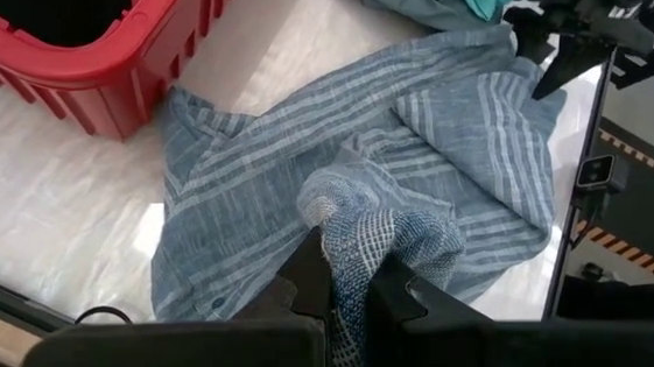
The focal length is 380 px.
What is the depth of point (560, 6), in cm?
41.3
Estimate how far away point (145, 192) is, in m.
0.396
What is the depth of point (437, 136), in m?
0.444
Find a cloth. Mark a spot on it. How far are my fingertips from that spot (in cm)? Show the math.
Where the fingertips would meet: pixel (336, 247), depth ≈ 11.0 cm
Cloth: pixel (395, 157), depth ≈ 45.2 cm
Ahead = object depth − fingertip depth = 45.2 − 11.0 = 34.2 cm
Right of the fingertips ≈ 10.2 cm
Down from the fingertips ≈ -4.7 cm
Total distance = √(ahead² + right² + down²) = √(34.2² + 10.2² + (-4.7)²) = 36.0 cm
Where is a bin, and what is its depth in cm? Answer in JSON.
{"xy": [100, 82], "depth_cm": 21.7}
